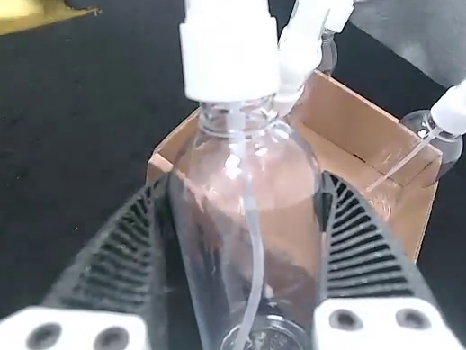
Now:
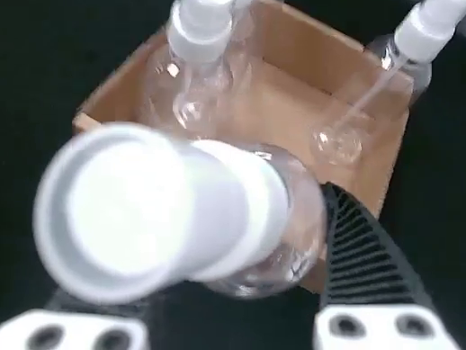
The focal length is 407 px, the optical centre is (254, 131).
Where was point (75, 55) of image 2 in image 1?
[140, 102]
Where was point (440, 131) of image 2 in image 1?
[465, 204]
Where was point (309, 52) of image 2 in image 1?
[347, 119]
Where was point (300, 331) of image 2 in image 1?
out of view
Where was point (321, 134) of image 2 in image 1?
hidden
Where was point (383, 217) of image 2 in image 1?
hidden
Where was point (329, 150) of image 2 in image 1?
hidden
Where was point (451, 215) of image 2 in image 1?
out of view
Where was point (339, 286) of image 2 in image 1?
on the gripper
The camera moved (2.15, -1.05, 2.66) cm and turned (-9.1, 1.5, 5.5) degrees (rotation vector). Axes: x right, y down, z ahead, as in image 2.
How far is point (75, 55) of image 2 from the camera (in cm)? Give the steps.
Match in image 1: (140, 102)
Lens distortion: small
With the camera's turn undone = (140, 102) rotated by (9.1, -1.5, -5.5) degrees = (120, 47)
Parallax in x = 120 - 75 = 45 px
Pixels from centre = 120 - 254 = -134 px
Depth = (focal length * move right - pixels from centre * move ahead) / parallax = (407 * 2.15 - (-134) * 2.66) / 45 = (875.05 - (-356.44)) / 45 = 1231.49 / 45 = 27.4 cm
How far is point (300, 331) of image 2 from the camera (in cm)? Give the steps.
Match in image 1: out of view, so can't triangulate
Depth by eye ≈ 22.1 cm
